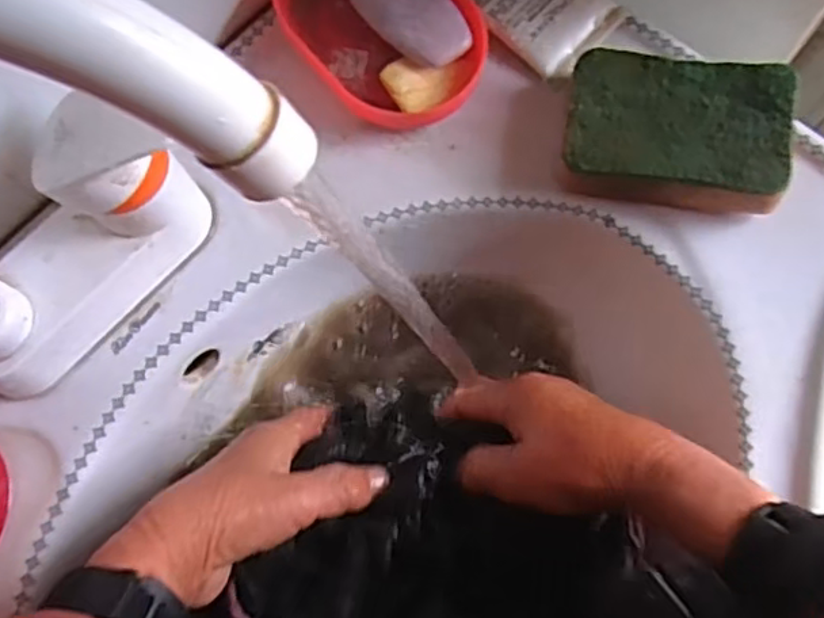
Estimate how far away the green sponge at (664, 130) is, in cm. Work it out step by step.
Opposite edges: (564, 130), (793, 130)
Actual size ~ 11.4 cm
Size in pixels = 793 - 564 = 229 px
Focal length ~ 770 px
Distance from the camera = focal length * actual size / size in pixels = 770 * 11.4 / 229 = 38.3 cm
